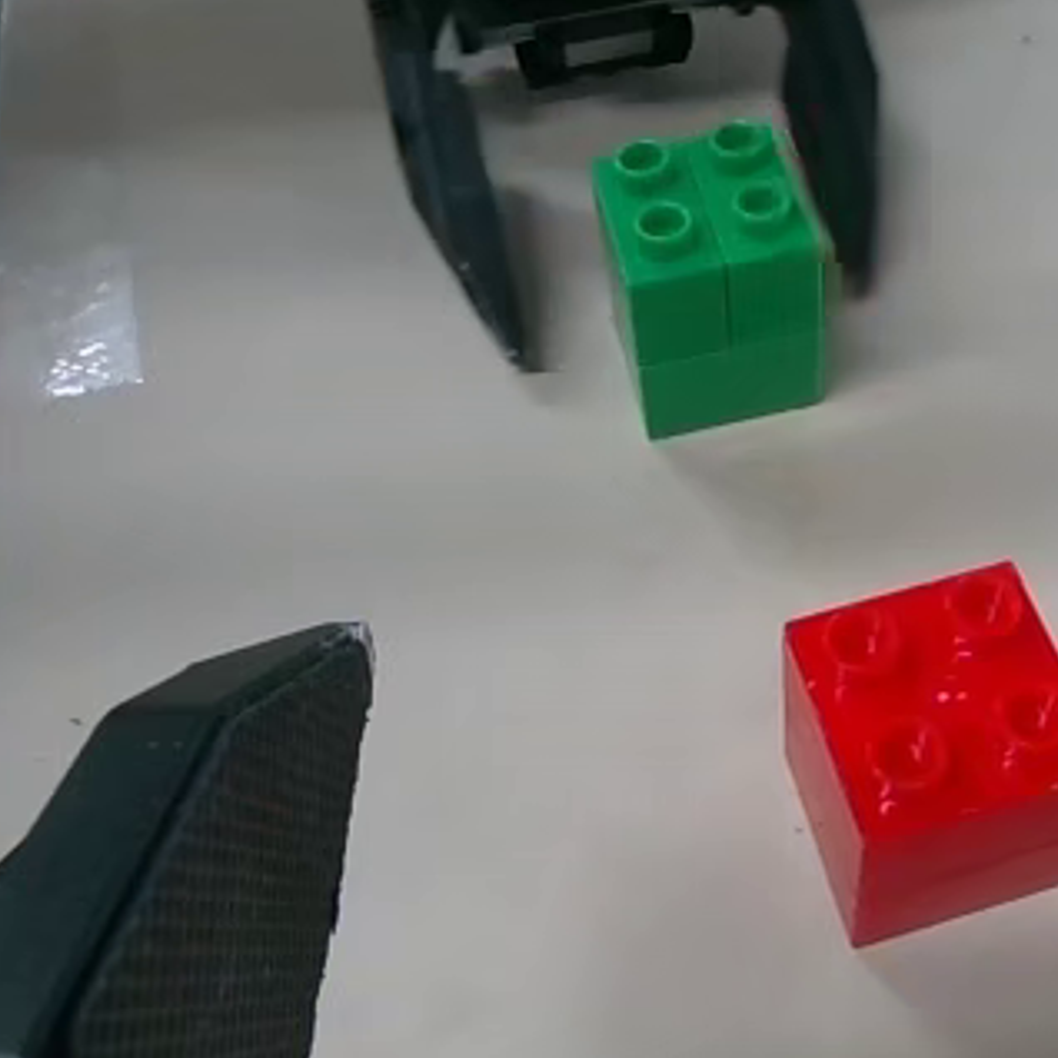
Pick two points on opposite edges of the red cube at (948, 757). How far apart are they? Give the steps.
Actual span ≈ 4.4 cm
Endpoints: (895, 590), (996, 907)
Span in pixels = √((996 − 895)² + (907 − 590)²) = 333 px
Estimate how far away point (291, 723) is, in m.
0.081
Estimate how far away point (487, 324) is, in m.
0.231
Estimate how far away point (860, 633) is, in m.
0.159
